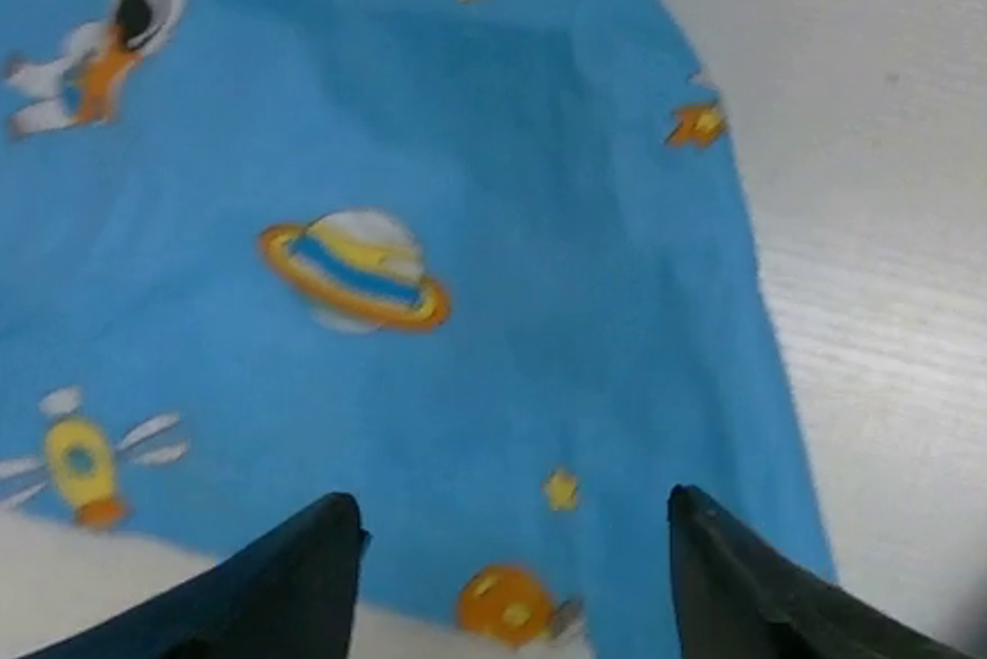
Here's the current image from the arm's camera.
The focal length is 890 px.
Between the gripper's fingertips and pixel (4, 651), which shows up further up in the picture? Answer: The gripper's fingertips
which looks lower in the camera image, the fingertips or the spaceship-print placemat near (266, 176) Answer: The fingertips
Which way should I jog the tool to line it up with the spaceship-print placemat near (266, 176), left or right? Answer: Left
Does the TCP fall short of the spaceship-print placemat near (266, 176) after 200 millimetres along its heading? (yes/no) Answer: No
